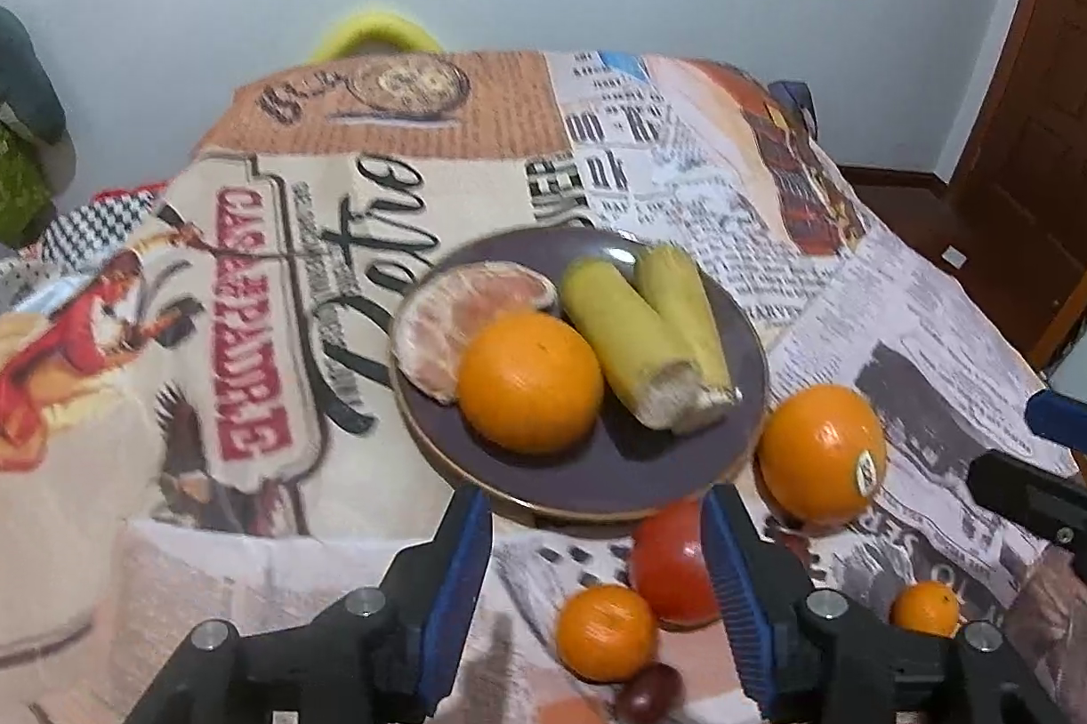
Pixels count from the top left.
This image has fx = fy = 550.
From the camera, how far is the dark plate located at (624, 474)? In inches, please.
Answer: Depth: 9.4 in.
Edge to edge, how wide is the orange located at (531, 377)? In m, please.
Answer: The orange located at (531, 377): about 0.060 m.
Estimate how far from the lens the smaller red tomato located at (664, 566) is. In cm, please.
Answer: 18.5 cm from the camera.
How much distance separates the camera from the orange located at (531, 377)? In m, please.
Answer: The depth is 0.213 m.
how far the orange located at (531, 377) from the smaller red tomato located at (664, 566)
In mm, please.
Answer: Straight line: 88 mm.
